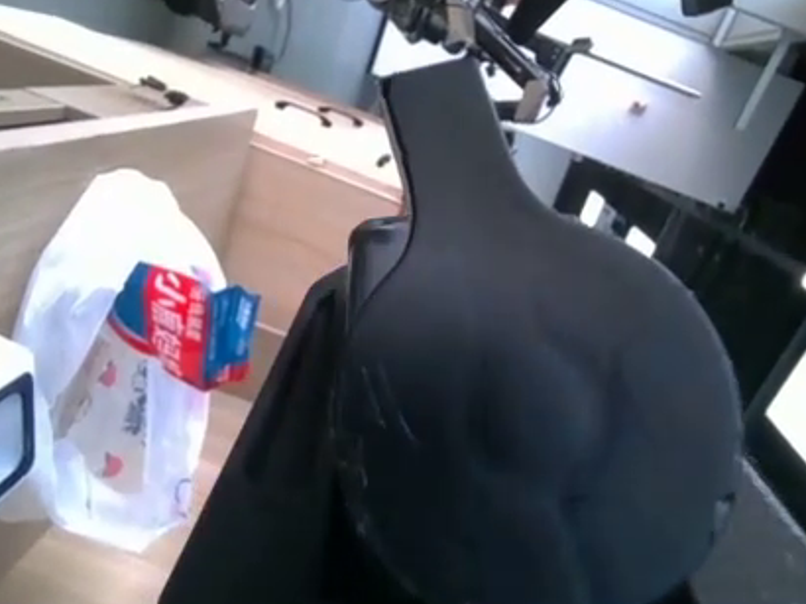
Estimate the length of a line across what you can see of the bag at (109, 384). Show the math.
True size ~ 34.3 cm
Opposite edges: (90, 536), (137, 173)
Size in the image = sqrt((137 - 90)**2 + (536 - 173)**2) = 366 px
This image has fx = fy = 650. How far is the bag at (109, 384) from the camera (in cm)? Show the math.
Distance from the camera = focal length * true size / size in the image = 650 * 34.3 / 366 = 60.9 cm
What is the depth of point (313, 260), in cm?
102.7
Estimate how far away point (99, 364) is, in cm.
66.6
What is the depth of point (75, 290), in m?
0.504
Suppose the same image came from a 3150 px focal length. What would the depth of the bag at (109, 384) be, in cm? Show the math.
Distance from the camera = focal length * true size / size in the image = 3150 * 34.3 / 366 = 295.2 cm
